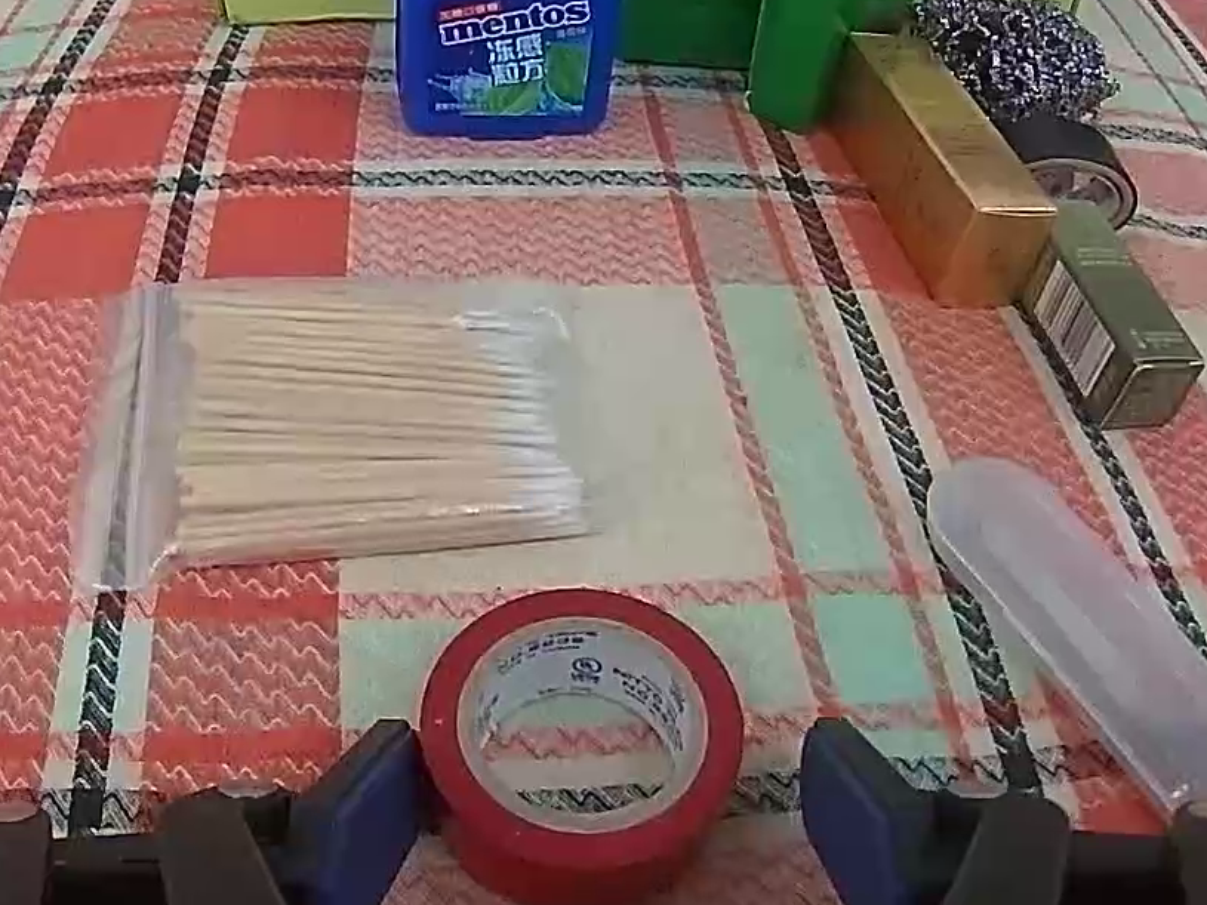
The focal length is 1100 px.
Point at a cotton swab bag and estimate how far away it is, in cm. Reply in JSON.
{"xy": [363, 436], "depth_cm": 20.9}
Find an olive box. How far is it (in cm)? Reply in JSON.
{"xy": [1111, 332], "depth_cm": 22.7}
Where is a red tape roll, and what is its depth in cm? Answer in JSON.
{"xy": [581, 747], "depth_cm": 16.6}
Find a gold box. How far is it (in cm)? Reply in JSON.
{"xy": [941, 177], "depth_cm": 24.6}
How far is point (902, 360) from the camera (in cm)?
24.1
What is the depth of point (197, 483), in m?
0.20
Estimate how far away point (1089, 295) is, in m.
0.23
